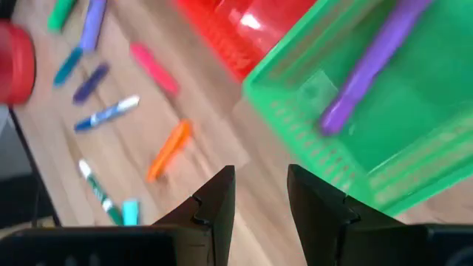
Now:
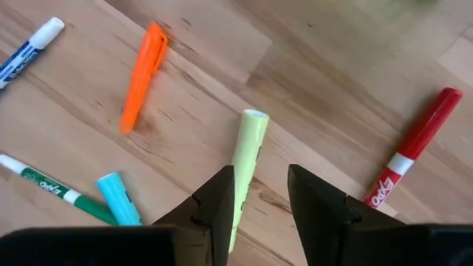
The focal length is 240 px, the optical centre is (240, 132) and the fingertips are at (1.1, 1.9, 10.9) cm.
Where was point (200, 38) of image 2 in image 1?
[208, 139]
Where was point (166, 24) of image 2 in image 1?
[192, 123]
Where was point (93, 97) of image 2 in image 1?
[141, 149]
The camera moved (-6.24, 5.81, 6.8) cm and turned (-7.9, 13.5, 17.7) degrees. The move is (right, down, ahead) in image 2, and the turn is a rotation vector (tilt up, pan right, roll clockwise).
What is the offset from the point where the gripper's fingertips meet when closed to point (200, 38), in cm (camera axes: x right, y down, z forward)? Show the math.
In image 1: (208, 139)
Lens distortion: small
With the camera's turn undone = (208, 139) rotated by (7.9, -13.5, -17.7) degrees = (147, 125)
Disparity in y = 125 - 38 = 87 px
Pixels from centre = 125 - 132 = -7 px
Depth = (focal length * move down - pixels from centre * move ahead) / disparity = (240 * 5.81 - (-7) * 6.8) / 87 = (1394.4 - (-47.6)) / 87 = 1442 / 87 = 16.6 cm
Right of the camera = (x - centre x) * depth / focal length = (200 - 240) * 16.6 / 240 = -2.8 cm
Down from the camera = (y - centre y) * depth / focal length = (38 - 132) * 16.6 / 240 = -6.5 cm
From the fingertips = (right, down, depth) - fingertips = (-2.8, -6.5, 16.6) - (1.1, 1.9, 10.9) = (-3.9, -8.4, 5.7) cm
Between the fingers? no
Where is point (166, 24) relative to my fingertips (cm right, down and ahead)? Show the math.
In image 1: (192, 123)
Lens distortion: small
With the camera's turn undone = (192, 123) rotated by (7.9, -13.5, -17.7) degrees = (123, 114)
Disparity in y = 114 - 24 = 90 px
Pixels from centre = 114 - 132 = -18 px
Depth = (focal length * move down - pixels from centre * move ahead) / disparity = (240 * 5.81 - (-18) * 6.8) / 90 = (1394.4 - (-122.4)) / 90 = 1516.8 / 90 = 16.9 cm
Right of the camera = (x - centre x) * depth / focal length = (166 - 240) * 16.9 / 240 = -5.2 cm
Down from the camera = (y - centre y) * depth / focal length = (24 - 132) * 16.9 / 240 = -7.6 cm
From the fingertips = (right, down, depth) - fingertips = (-5.2, -7.6, 16.9) - (1.1, 1.9, 10.9) = (-6.3, -9.5, 6.0) cm
Between the fingers? no
